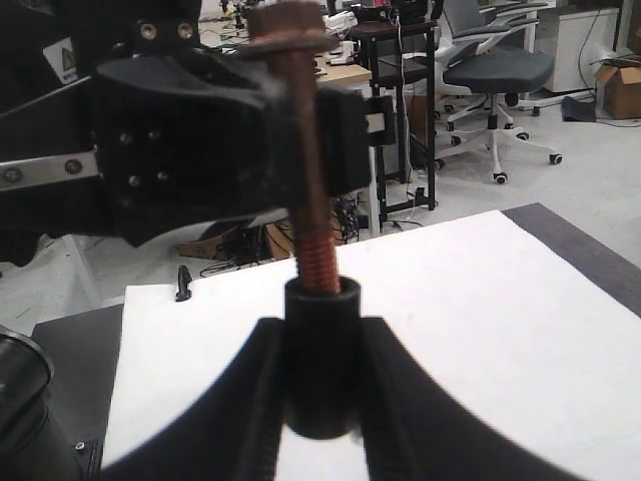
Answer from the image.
Measured from the camera, the farther of the black sleeve near x=323, y=354 and the point at x=501, y=139 is the point at x=501, y=139.
The real-world distance between the black sleeve near x=323, y=354 and the point at x=581, y=102 is approximately 349 centimetres.
Seen from the camera, of the point at x=192, y=268 and the point at x=572, y=156 the further one is the point at x=572, y=156.
A straight line from the point at x=577, y=275 to the point at x=444, y=119 would be 257 centimetres long.
The estimated distance from the point at x=572, y=156 to the point at x=501, y=139 is 36 centimetres.
The distance from the camera to the point at x=581, y=102 minus the distance to the point at x=577, y=275 comes out to 245 centimetres.
Relative to the point at x=377, y=253, the point at x=444, y=119 is further back by 234 centimetres.
